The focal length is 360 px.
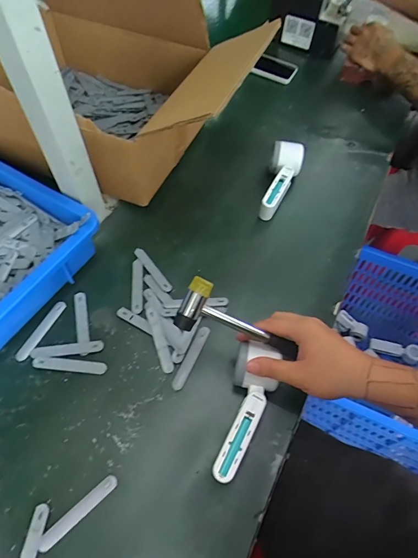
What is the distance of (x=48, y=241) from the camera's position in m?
0.530

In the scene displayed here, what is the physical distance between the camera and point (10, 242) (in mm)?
523

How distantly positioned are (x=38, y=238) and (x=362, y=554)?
0.585 metres

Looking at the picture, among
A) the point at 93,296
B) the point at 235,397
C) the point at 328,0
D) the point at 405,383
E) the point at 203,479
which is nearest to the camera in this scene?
the point at 405,383

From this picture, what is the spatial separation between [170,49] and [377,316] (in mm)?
1062

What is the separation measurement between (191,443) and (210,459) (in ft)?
0.098

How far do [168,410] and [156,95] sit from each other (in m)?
0.598

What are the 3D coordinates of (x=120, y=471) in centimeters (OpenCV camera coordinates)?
(-10.4, 22.6, 41.9)

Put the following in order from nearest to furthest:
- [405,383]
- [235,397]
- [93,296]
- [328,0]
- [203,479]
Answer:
[405,383] → [203,479] → [235,397] → [93,296] → [328,0]

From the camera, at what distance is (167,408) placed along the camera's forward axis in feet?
1.502

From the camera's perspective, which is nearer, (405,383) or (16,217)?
(405,383)

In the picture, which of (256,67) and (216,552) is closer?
(216,552)

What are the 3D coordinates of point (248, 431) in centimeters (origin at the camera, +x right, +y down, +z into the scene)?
(4.5, 17.5, 40.8)

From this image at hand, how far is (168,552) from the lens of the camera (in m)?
0.383

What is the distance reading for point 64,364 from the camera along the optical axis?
47.9 cm

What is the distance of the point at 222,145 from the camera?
0.755m

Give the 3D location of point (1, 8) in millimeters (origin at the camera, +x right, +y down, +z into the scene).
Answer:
(-185, -240, 317)

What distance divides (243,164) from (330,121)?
0.792 ft

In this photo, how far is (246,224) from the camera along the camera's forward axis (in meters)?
0.766

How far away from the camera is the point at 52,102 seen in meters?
0.407

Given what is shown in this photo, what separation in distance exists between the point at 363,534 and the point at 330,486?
0.188ft

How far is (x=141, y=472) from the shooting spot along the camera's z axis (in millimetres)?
420

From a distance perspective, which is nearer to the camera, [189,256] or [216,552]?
[216,552]
